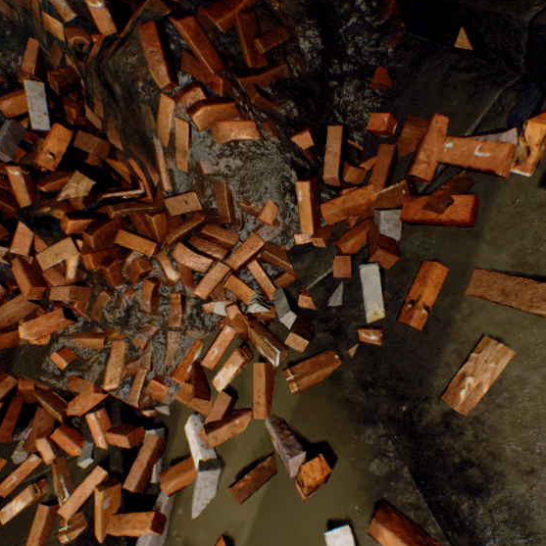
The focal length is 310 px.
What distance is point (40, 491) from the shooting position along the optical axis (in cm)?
219

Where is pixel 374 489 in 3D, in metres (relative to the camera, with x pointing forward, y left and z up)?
(1.36, -0.46, -0.98)

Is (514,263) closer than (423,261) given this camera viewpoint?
Yes

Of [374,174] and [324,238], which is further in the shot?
[324,238]

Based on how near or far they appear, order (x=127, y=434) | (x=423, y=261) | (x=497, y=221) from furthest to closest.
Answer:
(x=127, y=434), (x=423, y=261), (x=497, y=221)

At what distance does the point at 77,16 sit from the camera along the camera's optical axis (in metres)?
2.11

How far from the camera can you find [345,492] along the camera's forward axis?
4.66ft

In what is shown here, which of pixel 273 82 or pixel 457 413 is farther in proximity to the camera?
pixel 273 82

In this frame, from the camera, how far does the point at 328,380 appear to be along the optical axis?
1698 mm

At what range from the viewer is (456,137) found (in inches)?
57.1

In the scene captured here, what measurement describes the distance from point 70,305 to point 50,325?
0.17 metres

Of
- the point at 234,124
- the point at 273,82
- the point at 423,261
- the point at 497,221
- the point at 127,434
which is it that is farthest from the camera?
the point at 127,434

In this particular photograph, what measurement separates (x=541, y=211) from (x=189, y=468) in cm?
219

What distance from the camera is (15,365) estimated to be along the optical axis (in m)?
2.27

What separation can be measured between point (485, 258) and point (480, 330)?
32cm

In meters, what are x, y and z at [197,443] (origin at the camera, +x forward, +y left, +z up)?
(1.87, 0.45, -1.03)

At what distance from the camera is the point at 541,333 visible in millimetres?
1129

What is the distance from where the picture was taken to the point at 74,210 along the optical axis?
2153 millimetres

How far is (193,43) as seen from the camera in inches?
67.0

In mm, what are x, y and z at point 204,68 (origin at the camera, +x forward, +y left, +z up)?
(1710, 355, 1072)

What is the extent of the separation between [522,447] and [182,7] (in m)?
2.48

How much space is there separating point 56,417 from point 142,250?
1445 millimetres

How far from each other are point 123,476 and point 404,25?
327cm
